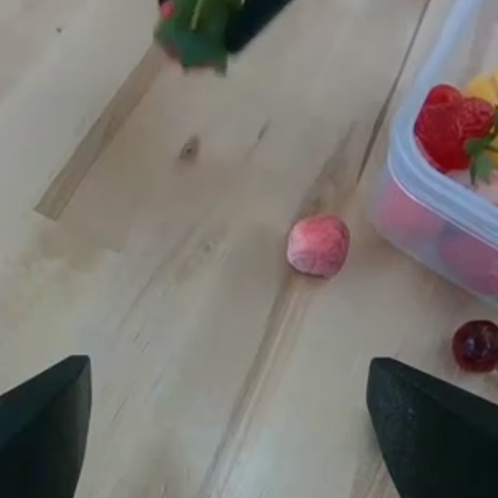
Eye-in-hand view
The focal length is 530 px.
Measuring each object's horizontal distance from the right edge of the image, which is closer, the red berry @ x=480, y=344 or the small pink toy berry @ x=319, y=237?
The red berry.
Would moving the red berry @ x=480, y=344 leftward in the camera view bring it horizontally closer to the small pink toy berry @ x=319, y=237?
Yes.
